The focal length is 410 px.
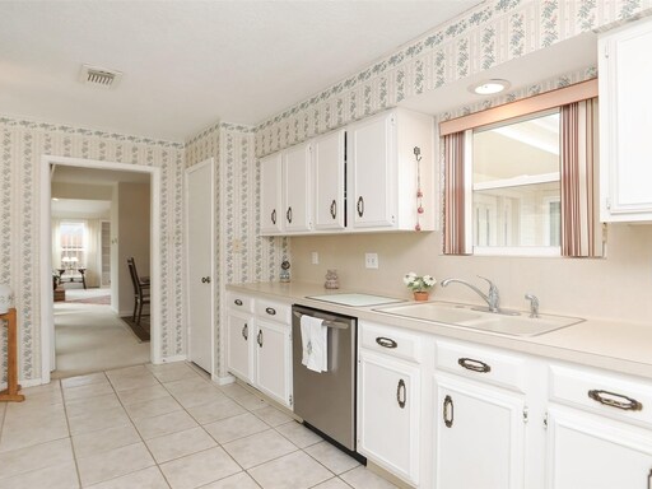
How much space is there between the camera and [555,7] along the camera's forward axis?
1611 millimetres

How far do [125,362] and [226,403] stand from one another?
183 cm

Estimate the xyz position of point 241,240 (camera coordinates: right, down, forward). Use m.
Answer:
(-0.77, -0.04, 3.83)

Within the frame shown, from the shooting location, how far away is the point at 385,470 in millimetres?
2121

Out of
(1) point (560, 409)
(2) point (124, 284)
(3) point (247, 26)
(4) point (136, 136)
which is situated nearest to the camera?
(1) point (560, 409)

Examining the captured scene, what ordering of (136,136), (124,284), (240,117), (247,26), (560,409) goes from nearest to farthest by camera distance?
(560,409), (247,26), (240,117), (136,136), (124,284)

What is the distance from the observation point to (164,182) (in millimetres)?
4527

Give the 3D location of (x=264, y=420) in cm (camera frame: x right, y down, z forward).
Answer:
(-43, 124, 293)

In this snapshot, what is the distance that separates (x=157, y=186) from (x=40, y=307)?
1.53 meters

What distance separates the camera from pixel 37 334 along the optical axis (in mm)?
3897

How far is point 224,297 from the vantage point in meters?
3.73

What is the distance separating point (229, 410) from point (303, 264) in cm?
141

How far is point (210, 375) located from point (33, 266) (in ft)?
6.05

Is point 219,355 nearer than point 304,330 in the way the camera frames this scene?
No

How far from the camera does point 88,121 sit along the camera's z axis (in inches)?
155

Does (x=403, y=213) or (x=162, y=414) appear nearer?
(x=403, y=213)

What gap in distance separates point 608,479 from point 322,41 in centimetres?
233

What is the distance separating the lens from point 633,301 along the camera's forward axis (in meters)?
1.68

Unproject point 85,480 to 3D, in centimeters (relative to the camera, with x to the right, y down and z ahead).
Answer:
(-125, 124, 225)

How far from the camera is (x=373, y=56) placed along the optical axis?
245 cm

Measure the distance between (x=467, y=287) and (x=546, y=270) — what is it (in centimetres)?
45

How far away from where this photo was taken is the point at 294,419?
2.91 meters

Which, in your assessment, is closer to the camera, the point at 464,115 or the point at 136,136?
the point at 464,115
